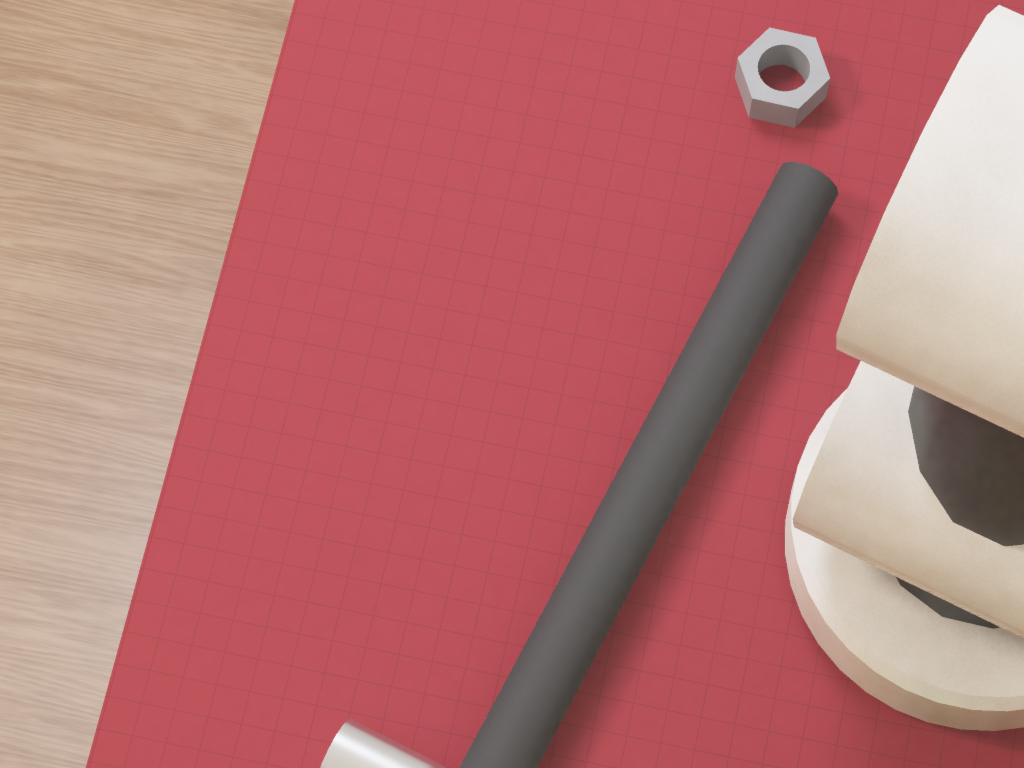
In this picture, how far from the camera is the nut at <789, 55>?
118.5 cm
Along the viewing direction, how far away is the surface at <833, 470>?
99.5 cm
Give me the direct distance from the surface at <864, 598> to the nut at <789, 55>.
23.4 cm
Could you estimate how far the surface at <832, 389> is from the camera?
114.2 cm
